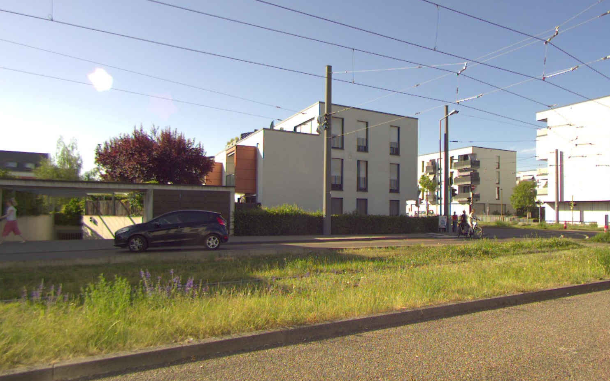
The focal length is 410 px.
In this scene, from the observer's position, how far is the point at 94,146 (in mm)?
32750

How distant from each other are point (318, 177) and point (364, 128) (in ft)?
18.8

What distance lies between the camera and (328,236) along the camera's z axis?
848 inches

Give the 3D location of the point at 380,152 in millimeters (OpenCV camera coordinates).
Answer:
(6028, -2916, 31836)

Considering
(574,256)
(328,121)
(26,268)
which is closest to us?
(574,256)

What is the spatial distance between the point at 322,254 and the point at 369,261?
215 cm

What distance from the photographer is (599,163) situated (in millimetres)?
51206

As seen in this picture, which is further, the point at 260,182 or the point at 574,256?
the point at 260,182

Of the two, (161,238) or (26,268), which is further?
(161,238)

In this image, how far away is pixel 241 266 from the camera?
9.93m

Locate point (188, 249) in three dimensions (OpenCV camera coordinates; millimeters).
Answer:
(-3948, 1932, 14093)

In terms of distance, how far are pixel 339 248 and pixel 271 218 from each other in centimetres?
918

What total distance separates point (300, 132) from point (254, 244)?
1383cm

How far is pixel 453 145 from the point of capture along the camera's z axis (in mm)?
77031

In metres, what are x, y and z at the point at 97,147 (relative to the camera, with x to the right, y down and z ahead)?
(-16.00, -3.24, 32.87)

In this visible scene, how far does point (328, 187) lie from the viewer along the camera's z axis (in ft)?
96.4

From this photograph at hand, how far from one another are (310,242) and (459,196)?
64550mm

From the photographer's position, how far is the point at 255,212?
22.8m

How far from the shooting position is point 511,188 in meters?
64.7

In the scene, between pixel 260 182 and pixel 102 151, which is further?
pixel 102 151

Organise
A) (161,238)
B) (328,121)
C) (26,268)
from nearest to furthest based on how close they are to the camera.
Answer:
(26,268) → (161,238) → (328,121)

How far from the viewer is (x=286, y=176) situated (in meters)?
28.0

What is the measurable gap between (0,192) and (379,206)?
2419 centimetres
